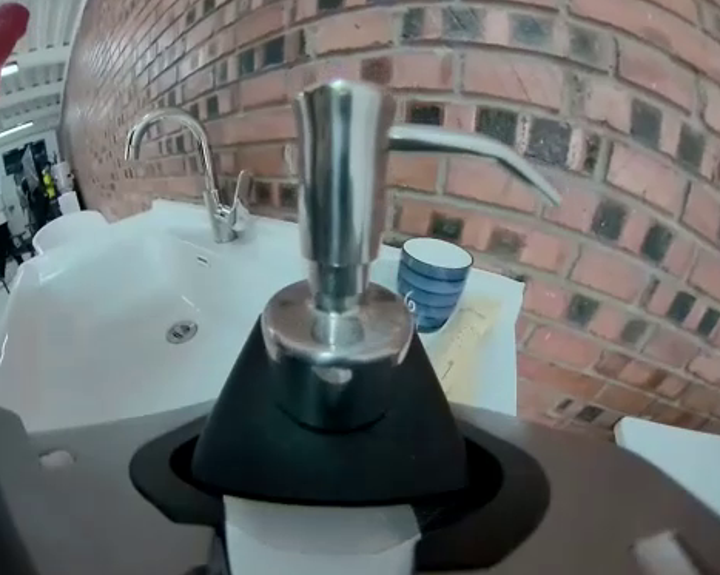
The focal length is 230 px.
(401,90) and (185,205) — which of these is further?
(185,205)

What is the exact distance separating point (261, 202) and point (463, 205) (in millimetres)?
374

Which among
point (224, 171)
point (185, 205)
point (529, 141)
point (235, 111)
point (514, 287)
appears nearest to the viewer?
point (529, 141)

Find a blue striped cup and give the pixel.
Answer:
[434, 281]

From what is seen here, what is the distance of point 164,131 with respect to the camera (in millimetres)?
467

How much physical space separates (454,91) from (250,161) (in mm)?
371

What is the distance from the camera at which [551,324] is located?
299mm

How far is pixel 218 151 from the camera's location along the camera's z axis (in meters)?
0.42

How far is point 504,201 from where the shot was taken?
0.835 feet

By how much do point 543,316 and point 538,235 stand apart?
0.12 m

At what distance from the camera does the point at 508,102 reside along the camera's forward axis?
7.77 inches

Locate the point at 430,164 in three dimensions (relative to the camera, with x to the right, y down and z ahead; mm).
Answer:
(92, -156, 273)

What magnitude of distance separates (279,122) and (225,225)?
0.22 meters

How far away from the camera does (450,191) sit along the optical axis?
0.918ft

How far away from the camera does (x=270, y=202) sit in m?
0.42

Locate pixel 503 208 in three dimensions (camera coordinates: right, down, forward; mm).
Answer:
(179, -96, 260)

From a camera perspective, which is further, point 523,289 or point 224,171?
point 224,171

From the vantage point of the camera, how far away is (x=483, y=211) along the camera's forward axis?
27.3 cm

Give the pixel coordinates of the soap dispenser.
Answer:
(327, 421)
